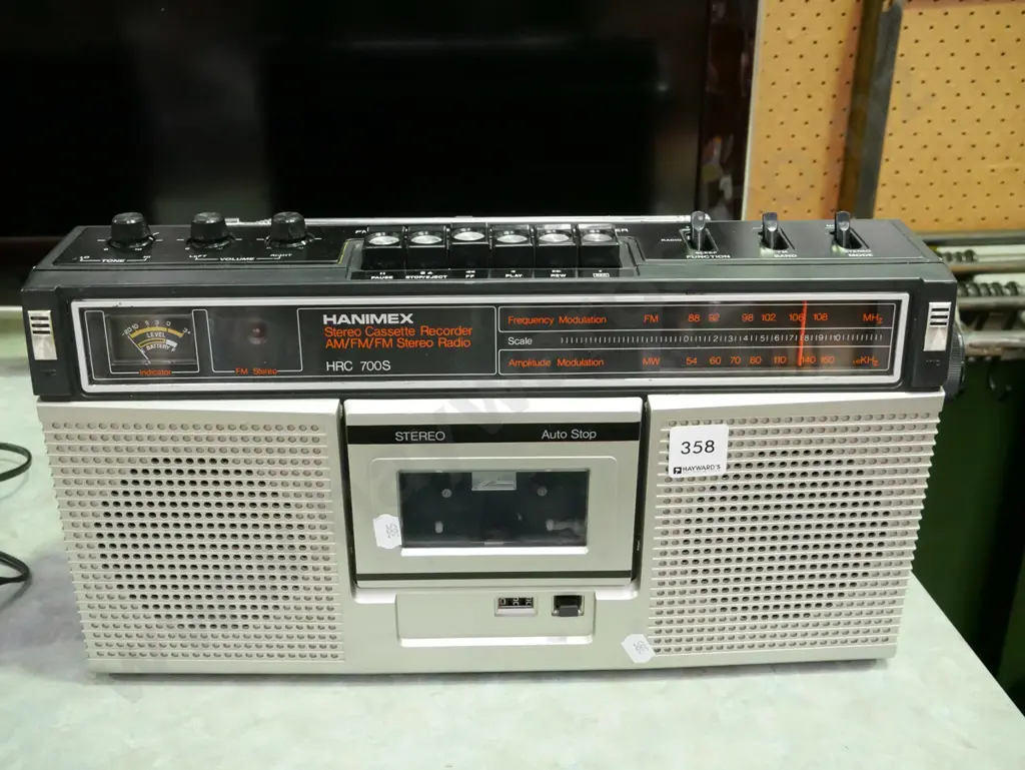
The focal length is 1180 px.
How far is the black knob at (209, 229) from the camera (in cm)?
53.0
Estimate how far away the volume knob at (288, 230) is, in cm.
53.1
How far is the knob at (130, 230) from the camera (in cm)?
53.0
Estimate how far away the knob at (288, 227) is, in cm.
53.1
